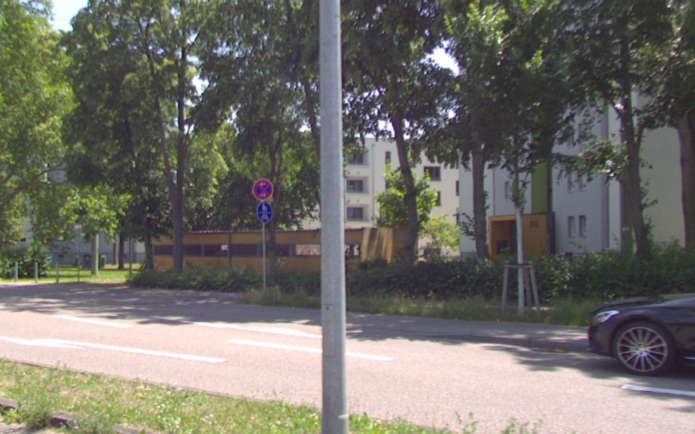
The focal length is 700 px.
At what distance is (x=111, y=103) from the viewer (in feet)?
82.9

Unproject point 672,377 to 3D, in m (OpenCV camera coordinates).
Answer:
(3.83, 1.88, 9.12)

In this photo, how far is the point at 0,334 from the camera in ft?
39.4

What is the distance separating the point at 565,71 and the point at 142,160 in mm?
19301

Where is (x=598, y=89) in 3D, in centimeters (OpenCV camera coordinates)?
(586, -293, 1788)

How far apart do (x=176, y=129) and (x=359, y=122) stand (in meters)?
9.31

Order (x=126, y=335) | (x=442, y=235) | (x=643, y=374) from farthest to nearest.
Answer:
1. (x=442, y=235)
2. (x=126, y=335)
3. (x=643, y=374)

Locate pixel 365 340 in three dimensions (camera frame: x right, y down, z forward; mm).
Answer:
(289, 2096, 12466)

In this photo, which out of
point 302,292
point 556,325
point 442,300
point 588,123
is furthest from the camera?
point 302,292

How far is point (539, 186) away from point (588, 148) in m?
28.8

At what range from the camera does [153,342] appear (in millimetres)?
11249

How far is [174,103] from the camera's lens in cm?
2889

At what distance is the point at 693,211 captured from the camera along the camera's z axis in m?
32.1

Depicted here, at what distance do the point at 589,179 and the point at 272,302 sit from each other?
30.9 feet

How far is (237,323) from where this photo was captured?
604 inches

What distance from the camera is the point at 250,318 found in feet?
53.6

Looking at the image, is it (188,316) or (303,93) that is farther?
(303,93)

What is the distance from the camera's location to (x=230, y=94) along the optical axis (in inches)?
892

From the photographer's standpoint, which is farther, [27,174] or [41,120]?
[27,174]

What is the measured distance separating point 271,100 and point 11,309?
33.0 ft

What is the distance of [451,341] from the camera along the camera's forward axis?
12856mm

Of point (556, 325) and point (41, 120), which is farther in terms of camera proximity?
point (41, 120)

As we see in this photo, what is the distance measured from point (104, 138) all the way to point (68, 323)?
42.9 ft
